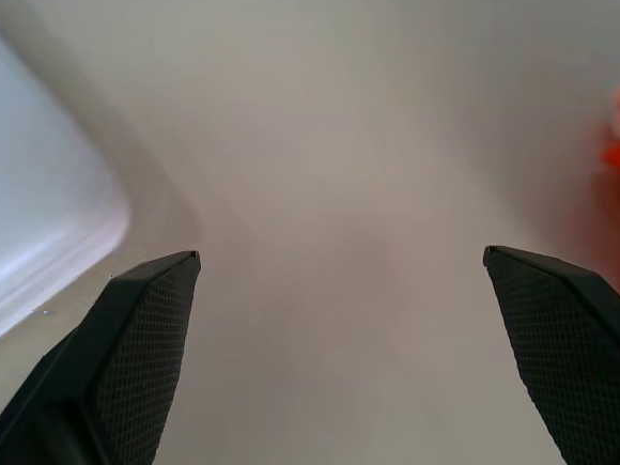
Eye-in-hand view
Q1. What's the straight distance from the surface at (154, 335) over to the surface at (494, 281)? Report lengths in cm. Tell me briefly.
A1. Going straight from the surface at (154, 335) to the surface at (494, 281) covers 7.5 cm.

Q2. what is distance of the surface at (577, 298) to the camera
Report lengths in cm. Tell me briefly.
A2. The depth of the surface at (577, 298) is 6.8 cm.

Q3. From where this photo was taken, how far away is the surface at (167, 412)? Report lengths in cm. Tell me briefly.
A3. From the viewpoint of this photo, the surface at (167, 412) is 7.9 cm away.

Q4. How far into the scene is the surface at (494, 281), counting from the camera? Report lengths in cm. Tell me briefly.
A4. Seen from the camera, the surface at (494, 281) lies at a depth of 9.9 cm.

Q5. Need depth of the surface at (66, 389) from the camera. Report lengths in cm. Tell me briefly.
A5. The estimated depth of the surface at (66, 389) from the camera is 5.6 cm.

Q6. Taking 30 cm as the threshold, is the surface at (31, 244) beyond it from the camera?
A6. No.

